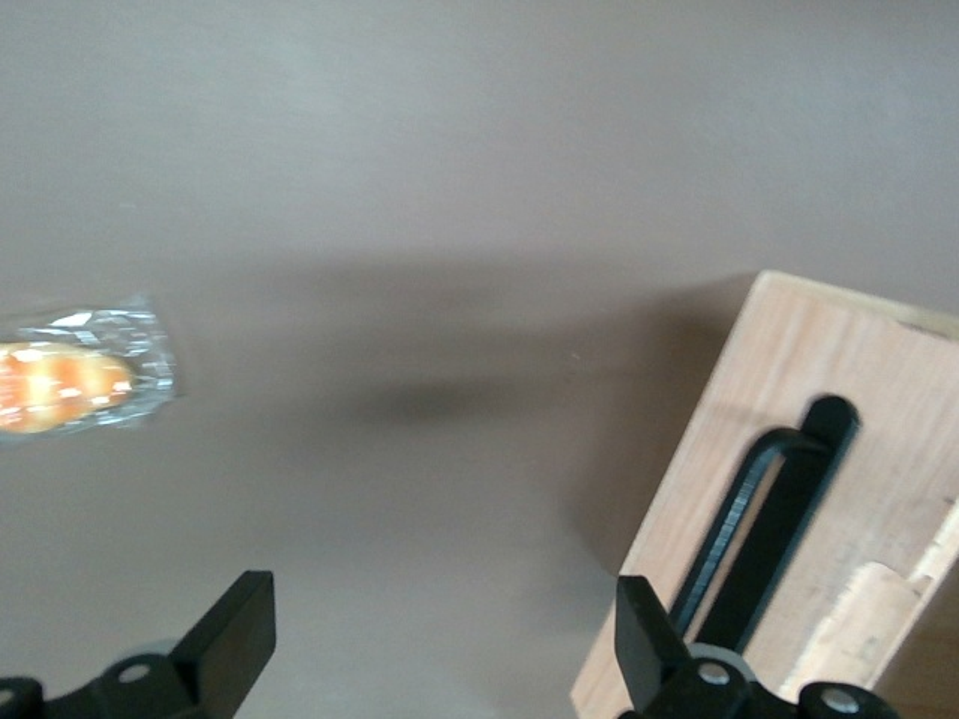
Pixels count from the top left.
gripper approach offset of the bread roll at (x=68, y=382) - 23.4cm.
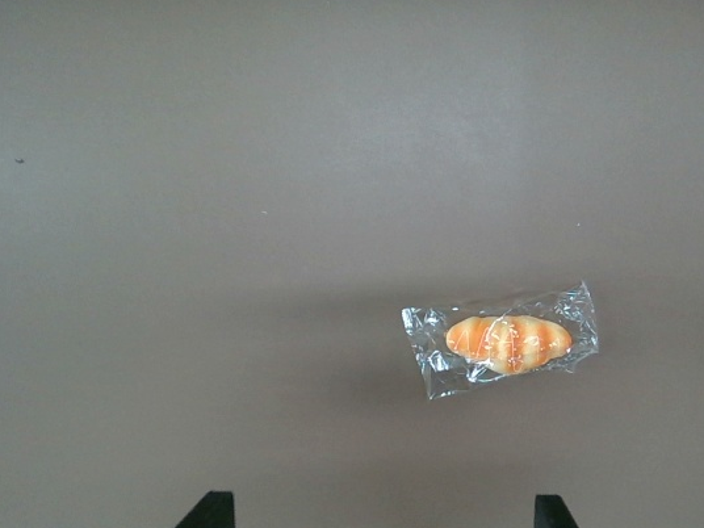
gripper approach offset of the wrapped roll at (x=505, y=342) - 36.6cm.
